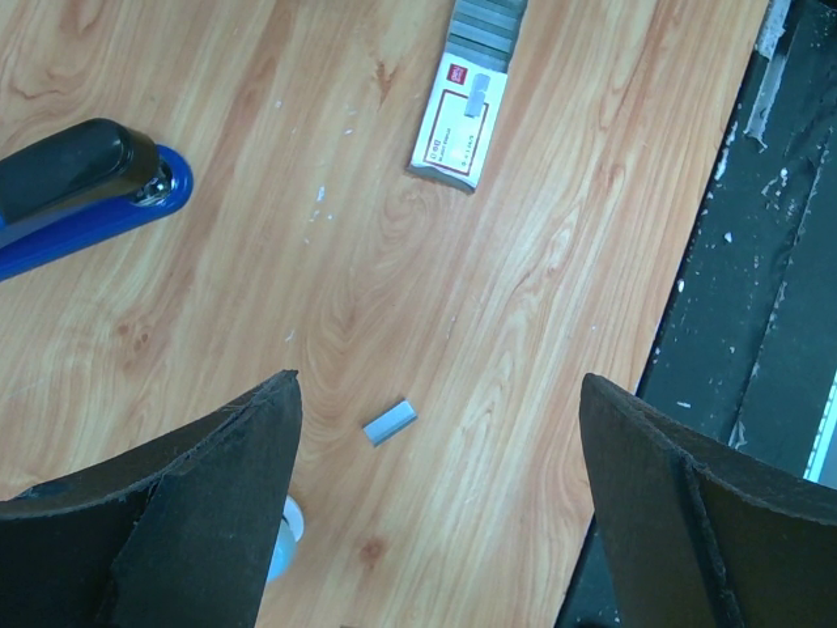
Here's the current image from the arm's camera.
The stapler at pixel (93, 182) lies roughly 188 mm from the fingertips.
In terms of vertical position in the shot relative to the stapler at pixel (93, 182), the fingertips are further down.
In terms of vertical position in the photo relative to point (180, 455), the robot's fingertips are further up.
